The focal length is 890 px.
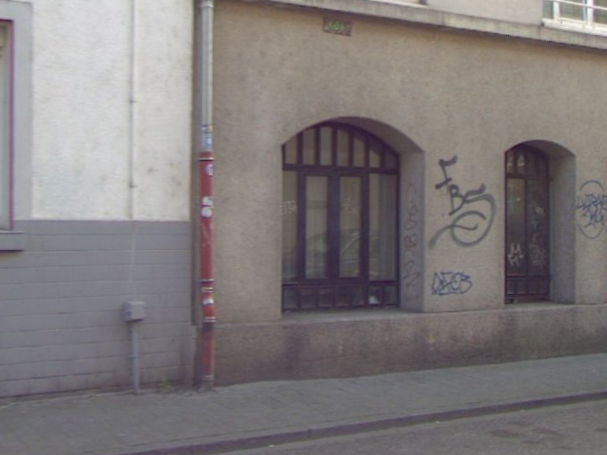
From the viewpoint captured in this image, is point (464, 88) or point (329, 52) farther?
point (464, 88)

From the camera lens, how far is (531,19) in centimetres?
1015

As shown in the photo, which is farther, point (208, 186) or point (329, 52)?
point (329, 52)

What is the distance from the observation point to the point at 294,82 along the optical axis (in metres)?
8.43

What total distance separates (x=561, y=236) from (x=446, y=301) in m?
1.93

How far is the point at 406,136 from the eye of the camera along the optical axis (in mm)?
9176

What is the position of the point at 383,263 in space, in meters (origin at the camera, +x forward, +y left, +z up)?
(9.65, -0.86, -0.37)

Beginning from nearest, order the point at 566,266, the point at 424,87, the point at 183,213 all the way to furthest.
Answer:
the point at 183,213
the point at 424,87
the point at 566,266

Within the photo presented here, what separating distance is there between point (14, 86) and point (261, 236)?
8.50 feet

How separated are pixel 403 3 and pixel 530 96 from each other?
2.03m

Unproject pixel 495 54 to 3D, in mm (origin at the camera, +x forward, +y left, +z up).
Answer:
(9828, -2084, 1825)

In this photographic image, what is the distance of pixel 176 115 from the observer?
304 inches

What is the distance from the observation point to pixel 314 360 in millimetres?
8530

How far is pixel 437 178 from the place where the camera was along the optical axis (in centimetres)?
940

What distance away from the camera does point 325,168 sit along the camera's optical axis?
912 centimetres

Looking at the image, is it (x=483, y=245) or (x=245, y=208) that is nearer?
(x=245, y=208)

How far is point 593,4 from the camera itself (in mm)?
10607

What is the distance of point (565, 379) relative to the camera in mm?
8811

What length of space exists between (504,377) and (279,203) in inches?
107

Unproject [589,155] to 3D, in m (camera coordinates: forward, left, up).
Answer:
(10.66, -3.35, 0.82)

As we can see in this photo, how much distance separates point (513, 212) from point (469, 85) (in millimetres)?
1715

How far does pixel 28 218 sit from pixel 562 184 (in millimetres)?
6347

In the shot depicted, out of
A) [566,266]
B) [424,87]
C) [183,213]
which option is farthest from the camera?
[566,266]
